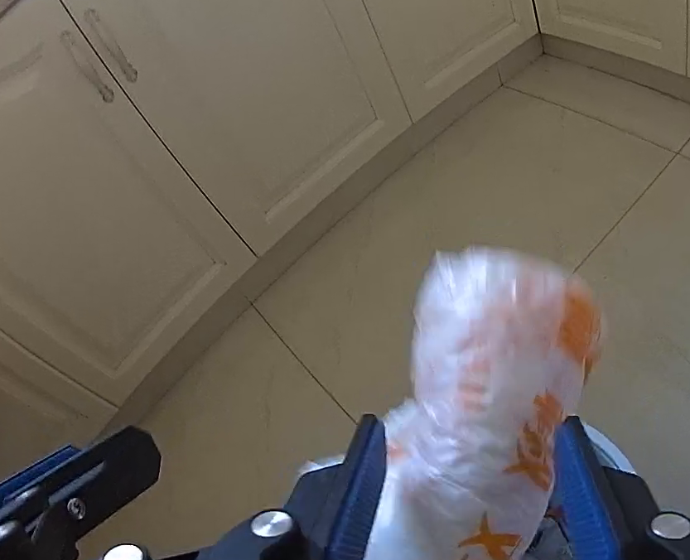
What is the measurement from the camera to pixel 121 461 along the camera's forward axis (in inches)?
5.00

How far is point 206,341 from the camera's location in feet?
3.419

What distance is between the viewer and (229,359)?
3.324ft

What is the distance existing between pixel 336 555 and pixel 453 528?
0.075 m

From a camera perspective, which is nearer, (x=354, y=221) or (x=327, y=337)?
(x=327, y=337)

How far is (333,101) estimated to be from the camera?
923 mm

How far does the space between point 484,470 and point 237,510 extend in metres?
0.794

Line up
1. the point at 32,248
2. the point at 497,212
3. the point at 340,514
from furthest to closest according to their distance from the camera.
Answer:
the point at 497,212 → the point at 32,248 → the point at 340,514

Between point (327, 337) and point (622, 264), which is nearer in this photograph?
point (622, 264)

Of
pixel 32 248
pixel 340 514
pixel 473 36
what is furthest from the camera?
pixel 473 36

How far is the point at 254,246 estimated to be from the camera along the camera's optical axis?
993mm

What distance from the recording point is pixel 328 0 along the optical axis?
0.799m

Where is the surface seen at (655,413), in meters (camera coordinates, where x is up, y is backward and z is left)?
(-0.188, -0.598, -0.424)

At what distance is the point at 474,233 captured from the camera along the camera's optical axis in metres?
0.919

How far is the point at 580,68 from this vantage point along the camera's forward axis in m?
1.072

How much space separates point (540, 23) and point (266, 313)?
3.062ft

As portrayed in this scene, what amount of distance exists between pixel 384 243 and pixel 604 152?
476 mm

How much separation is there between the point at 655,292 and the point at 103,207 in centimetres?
90.1

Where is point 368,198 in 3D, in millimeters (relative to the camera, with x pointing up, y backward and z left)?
(175, -1094, -47)

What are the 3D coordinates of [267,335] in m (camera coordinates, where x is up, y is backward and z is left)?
(-0.106, -1.003, 0.156)

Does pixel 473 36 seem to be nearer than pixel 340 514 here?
No

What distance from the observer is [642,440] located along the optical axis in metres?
0.588

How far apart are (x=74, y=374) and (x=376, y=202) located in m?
0.711
